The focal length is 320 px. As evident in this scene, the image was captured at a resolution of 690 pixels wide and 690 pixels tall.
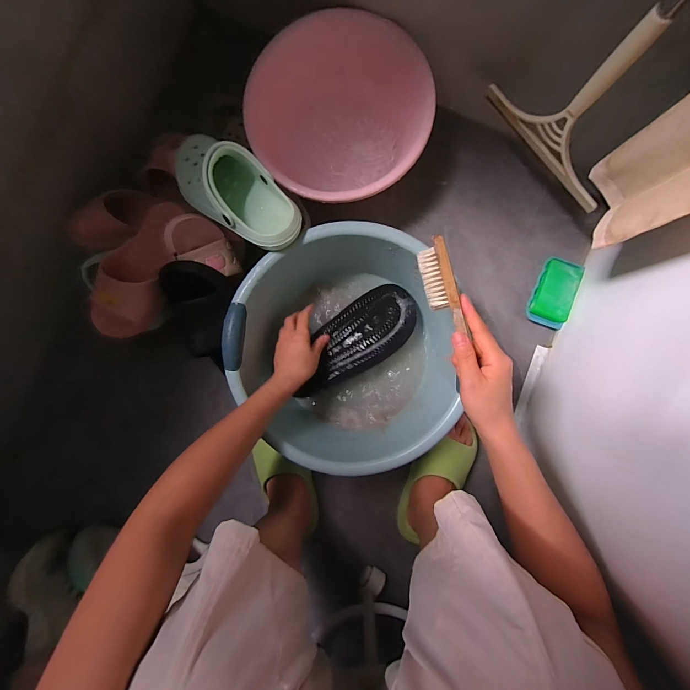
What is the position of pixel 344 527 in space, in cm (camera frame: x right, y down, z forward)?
(-0.1, 35.8, 62.4)

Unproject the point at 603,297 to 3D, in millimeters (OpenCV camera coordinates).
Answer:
(412, -75, 507)

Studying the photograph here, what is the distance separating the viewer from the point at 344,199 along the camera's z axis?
523mm

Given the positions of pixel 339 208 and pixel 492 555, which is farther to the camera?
pixel 339 208

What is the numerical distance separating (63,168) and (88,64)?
6.96 inches

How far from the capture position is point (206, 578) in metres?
0.257

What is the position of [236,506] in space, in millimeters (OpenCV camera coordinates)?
(-214, 320, 630)

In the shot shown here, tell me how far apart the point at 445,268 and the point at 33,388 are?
833mm

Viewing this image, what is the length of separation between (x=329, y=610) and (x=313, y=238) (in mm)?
669

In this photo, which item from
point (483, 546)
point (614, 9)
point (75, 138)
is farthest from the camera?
point (75, 138)

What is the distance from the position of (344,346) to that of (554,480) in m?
0.381

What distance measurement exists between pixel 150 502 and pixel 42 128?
61.5cm

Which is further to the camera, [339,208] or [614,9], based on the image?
[339,208]

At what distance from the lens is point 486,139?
2.002ft

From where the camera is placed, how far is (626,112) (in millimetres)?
464

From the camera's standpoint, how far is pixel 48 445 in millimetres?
710

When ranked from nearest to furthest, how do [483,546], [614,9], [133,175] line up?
[483,546], [614,9], [133,175]

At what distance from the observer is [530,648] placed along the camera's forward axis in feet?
0.648

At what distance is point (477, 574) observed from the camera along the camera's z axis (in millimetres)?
266

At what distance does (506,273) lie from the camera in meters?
0.618

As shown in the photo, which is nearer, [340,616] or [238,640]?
[238,640]

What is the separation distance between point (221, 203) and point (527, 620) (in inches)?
21.01

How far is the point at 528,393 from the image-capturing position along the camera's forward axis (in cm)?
60.9
